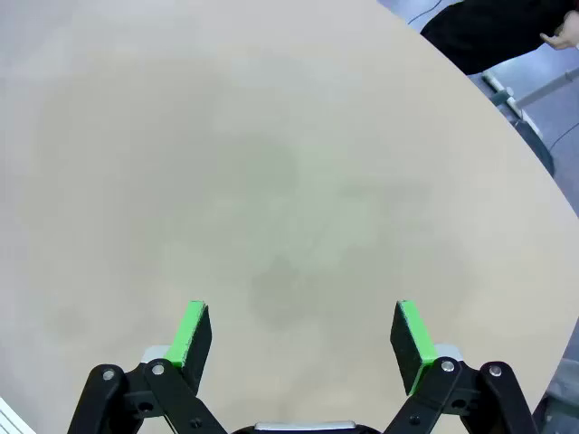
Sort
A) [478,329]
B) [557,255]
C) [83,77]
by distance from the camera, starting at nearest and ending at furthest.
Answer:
[83,77] < [478,329] < [557,255]

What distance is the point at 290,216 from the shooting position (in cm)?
26.8

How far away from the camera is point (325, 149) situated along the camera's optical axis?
281mm

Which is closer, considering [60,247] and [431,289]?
[60,247]

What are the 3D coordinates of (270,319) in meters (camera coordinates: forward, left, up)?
(0.255, 0.016, -0.078)

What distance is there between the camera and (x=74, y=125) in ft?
0.800

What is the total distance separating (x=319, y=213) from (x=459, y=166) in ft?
0.533

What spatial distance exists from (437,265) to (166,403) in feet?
0.894

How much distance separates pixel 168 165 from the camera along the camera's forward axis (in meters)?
0.256

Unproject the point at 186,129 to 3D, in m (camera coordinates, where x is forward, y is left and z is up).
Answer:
(0.262, 0.089, 0.079)

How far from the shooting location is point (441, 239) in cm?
29.1

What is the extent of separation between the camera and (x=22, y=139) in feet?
0.761

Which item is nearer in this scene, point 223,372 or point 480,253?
point 223,372

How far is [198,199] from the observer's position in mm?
257

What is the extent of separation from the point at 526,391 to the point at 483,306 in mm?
156

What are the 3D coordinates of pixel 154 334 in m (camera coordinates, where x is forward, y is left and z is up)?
(0.237, 0.110, -0.090)

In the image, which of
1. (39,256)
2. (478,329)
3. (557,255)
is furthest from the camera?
(557,255)

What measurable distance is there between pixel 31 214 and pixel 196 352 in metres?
0.234

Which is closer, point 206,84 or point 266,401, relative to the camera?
point 266,401

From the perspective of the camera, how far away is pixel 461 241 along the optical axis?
29.5cm

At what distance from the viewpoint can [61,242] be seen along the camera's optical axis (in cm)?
23.1

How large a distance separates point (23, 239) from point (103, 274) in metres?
0.093

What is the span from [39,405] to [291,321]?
26.0 centimetres
